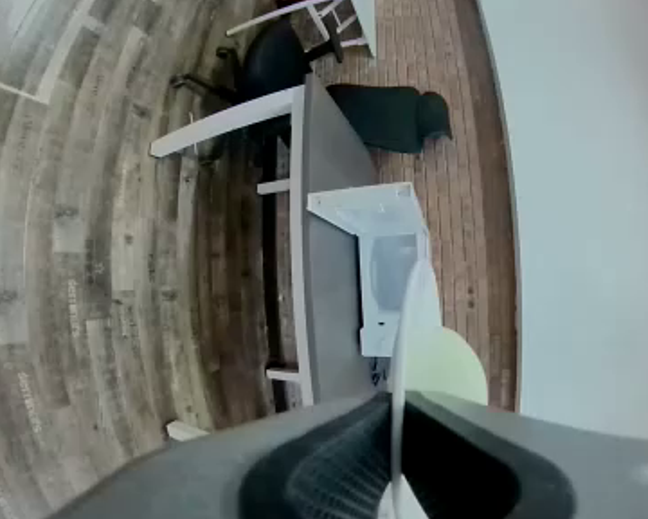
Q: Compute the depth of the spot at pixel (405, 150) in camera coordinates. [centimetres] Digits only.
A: 118.6
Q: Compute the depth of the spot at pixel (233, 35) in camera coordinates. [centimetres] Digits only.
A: 137.9
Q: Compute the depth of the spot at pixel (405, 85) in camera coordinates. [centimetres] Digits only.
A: 139.4
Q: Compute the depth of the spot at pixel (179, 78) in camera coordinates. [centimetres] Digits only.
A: 108.5
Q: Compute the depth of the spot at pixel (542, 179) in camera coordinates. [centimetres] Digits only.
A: 96.6
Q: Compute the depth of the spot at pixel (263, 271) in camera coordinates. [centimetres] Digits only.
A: 169.8
